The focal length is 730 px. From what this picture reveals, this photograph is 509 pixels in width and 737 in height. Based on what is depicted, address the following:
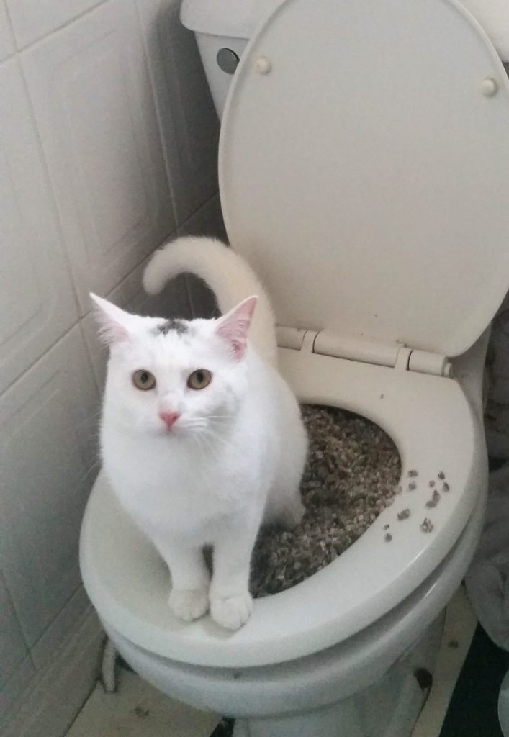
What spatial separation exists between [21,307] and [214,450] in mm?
318

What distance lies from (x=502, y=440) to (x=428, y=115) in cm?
61

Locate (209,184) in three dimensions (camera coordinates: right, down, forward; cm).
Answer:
(-7, -28, 112)

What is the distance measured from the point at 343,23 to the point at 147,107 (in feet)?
0.96

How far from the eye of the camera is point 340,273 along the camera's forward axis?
2.92 feet

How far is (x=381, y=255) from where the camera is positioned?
33.5 inches

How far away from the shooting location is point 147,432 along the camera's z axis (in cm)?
55

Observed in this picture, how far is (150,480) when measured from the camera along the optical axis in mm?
601

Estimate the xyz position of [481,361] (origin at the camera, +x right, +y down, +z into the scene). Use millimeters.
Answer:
(286, -9, 922)

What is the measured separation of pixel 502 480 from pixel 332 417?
36 centimetres

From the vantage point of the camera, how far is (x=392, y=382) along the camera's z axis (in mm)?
864

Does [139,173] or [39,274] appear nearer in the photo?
[39,274]

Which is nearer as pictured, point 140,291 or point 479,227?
point 479,227

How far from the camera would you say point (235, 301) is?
2.77 feet

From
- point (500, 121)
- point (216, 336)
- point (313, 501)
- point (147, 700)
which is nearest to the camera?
point (216, 336)

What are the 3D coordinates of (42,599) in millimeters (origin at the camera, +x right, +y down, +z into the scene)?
(-272, 297, 938)

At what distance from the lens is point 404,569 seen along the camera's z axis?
25.6 inches

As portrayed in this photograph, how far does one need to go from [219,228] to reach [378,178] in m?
0.42

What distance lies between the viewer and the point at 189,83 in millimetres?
996

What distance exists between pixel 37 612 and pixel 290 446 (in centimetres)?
43

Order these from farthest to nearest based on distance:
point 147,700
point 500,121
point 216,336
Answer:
point 147,700, point 500,121, point 216,336

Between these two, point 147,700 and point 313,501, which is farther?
point 147,700

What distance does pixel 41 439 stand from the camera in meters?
0.86
